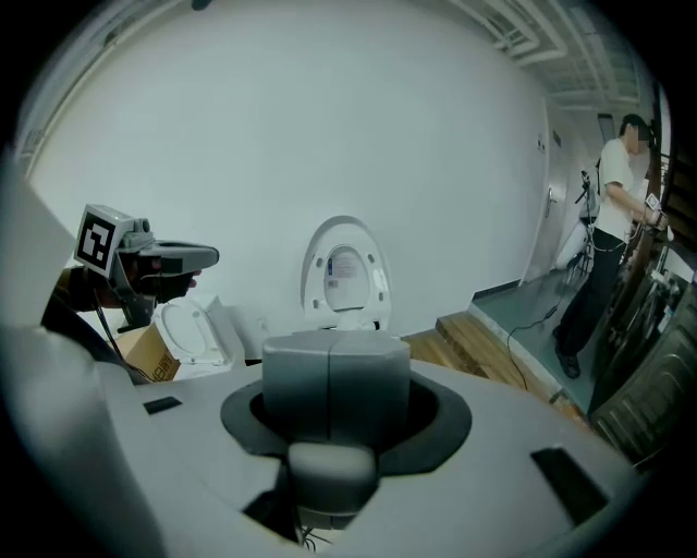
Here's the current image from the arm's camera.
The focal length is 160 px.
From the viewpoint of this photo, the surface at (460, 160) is 730 mm away.
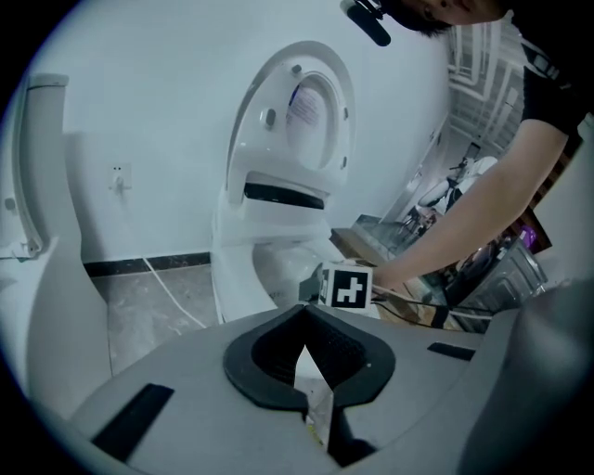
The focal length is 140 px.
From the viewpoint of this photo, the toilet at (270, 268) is 490 mm away.
